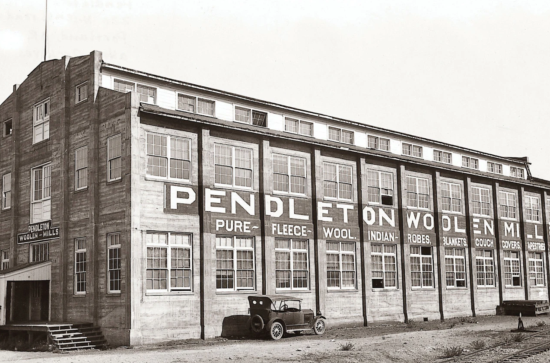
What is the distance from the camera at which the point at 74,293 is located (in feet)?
82.3

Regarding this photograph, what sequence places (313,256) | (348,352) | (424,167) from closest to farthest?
1. (348,352)
2. (313,256)
3. (424,167)

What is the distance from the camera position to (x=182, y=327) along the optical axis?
2339cm

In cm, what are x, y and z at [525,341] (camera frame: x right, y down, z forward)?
(967, 618, 2441)

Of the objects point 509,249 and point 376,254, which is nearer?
point 376,254

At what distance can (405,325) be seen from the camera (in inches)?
1236

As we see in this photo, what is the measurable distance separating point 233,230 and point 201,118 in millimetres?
4838

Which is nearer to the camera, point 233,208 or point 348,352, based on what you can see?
point 348,352

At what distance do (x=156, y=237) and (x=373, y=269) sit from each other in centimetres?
1304

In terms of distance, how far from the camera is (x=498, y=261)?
131ft

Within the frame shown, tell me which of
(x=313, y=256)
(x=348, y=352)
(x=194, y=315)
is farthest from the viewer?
(x=313, y=256)

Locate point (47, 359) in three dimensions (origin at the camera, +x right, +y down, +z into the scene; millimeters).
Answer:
(-6865, 5384, 18739)

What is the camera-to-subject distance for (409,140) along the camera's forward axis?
1562 inches

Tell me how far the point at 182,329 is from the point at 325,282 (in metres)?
8.20

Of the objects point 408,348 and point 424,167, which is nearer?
point 408,348

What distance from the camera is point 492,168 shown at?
150ft

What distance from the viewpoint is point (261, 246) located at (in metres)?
26.9

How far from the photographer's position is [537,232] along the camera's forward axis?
43.9 m

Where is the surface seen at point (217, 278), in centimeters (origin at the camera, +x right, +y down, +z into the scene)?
(-230, 389, 2510)

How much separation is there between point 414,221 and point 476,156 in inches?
465

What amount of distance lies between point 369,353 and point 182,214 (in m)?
8.87

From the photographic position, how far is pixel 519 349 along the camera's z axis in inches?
877

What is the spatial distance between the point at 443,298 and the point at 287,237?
1210 centimetres
